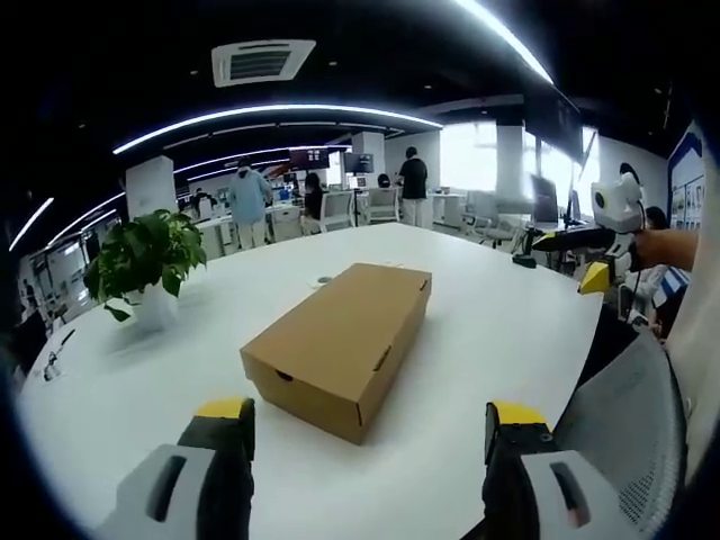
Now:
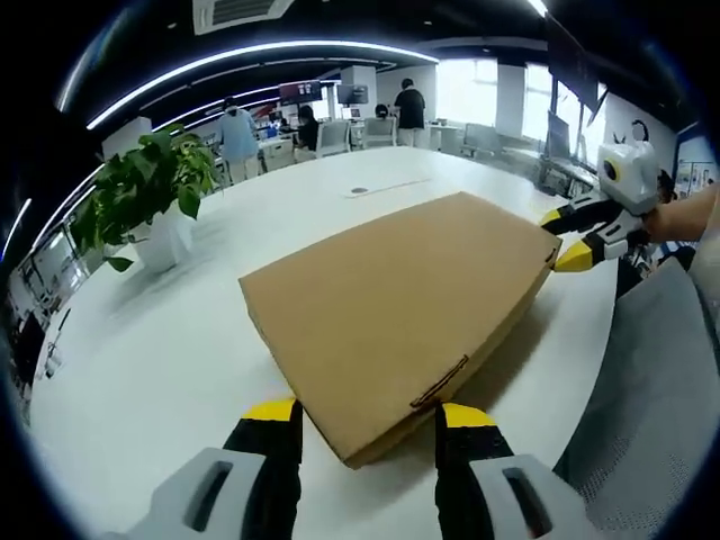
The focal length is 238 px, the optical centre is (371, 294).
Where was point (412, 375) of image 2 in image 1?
hidden
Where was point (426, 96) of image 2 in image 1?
[430, 164]
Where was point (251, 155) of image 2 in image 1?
[258, 219]
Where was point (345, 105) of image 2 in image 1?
[352, 173]
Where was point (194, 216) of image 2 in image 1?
[175, 294]
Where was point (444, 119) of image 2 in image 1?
[447, 187]
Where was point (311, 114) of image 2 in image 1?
[317, 182]
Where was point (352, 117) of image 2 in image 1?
[358, 186]
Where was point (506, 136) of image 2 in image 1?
[507, 200]
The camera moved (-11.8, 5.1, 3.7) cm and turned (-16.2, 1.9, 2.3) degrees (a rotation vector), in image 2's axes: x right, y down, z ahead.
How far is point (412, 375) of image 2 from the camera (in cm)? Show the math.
Same point in image 1: hidden, so can't triangulate
Depth ≈ 10.3 cm
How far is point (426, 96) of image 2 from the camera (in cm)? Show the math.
Same point in image 1: (430, 164)
Lens distortion: too large to triangulate
Depth ≈ 376.9 cm
